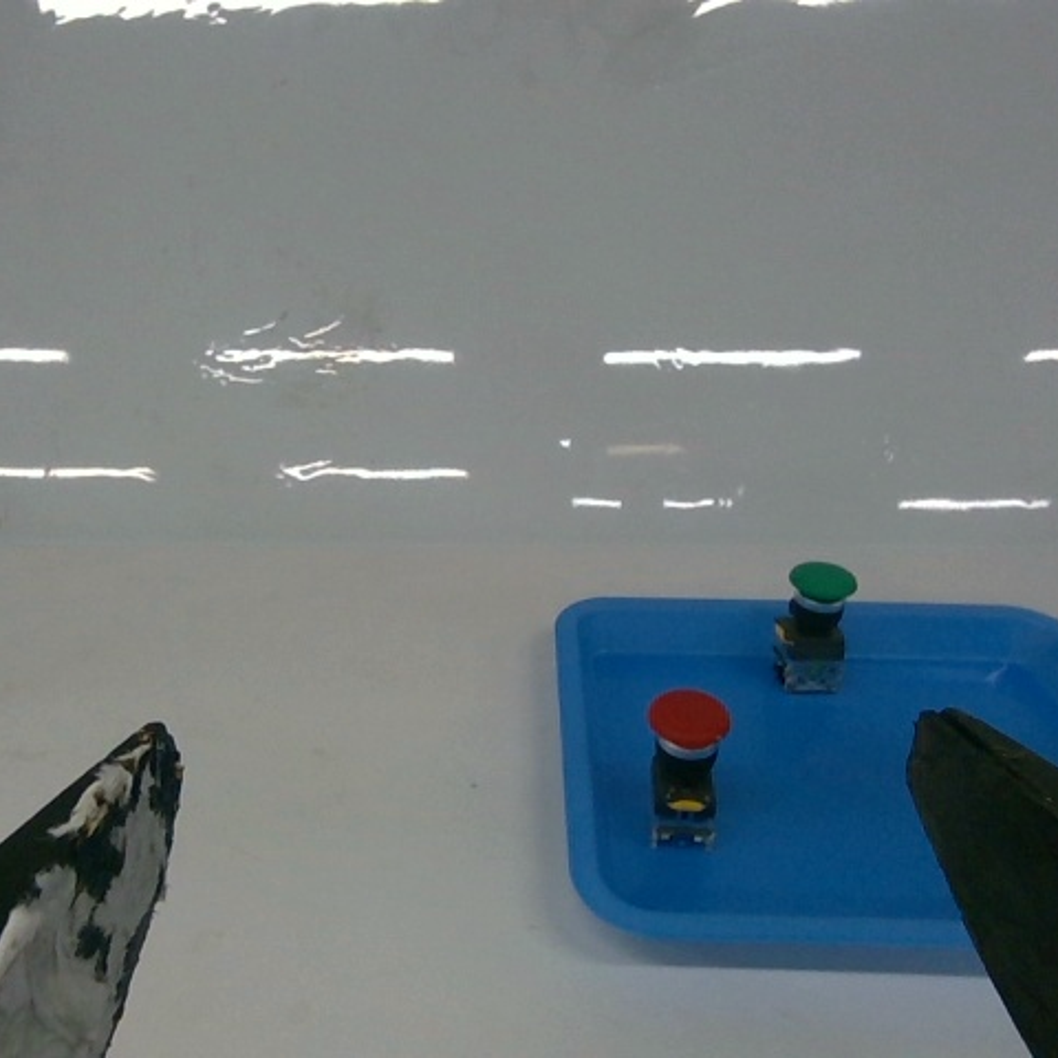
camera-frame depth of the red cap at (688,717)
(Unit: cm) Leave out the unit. 41.3
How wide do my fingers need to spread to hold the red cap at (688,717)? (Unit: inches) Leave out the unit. 1.5
